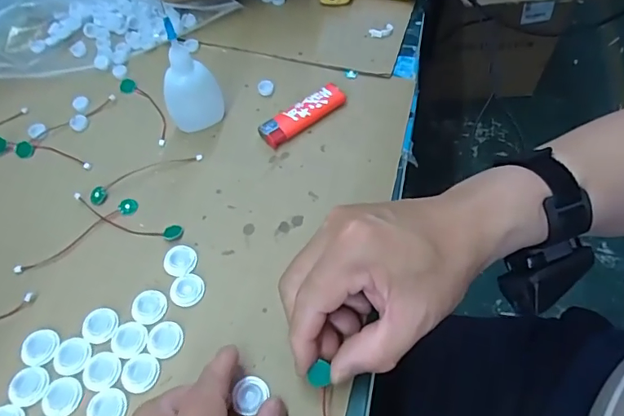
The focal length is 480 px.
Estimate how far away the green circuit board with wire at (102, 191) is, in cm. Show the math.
Edges: (90, 201), (200, 153)
True size ≈ 9.7 cm
Size in pixels = √((200 − 90)² + (201 − 153)²) = 120 px
Depth = focal length × true size ÷ size in pixels = 480 × 9.7 ÷ 120 = 38.8 cm
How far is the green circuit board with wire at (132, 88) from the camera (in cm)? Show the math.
Edges: (121, 80), (165, 143)
True size ≈ 6.9 cm
Size in pixels = √((165 − 121)² + (143 − 80)²) = 77 px
Depth = focal length × true size ÷ size in pixels = 480 × 6.9 ÷ 77 = 43.0 cm
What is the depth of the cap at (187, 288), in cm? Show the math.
Edges: (169, 290), (205, 290)
True size ≈ 2.4 cm
Size in pixels = 205 − 169 = 36 px
Depth = focal length × true size ÷ size in pixels = 480 × 2.4 ÷ 36 = 32.0 cm
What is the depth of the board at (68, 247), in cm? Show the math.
Edges: (13, 272), (155, 232)
True size ≈ 11.0 cm
Size in pixels = √((155 − 13)² + (272 − 232)²) = 148 px
Depth = focal length × true size ÷ size in pixels = 480 × 11.0 ÷ 148 = 35.7 cm
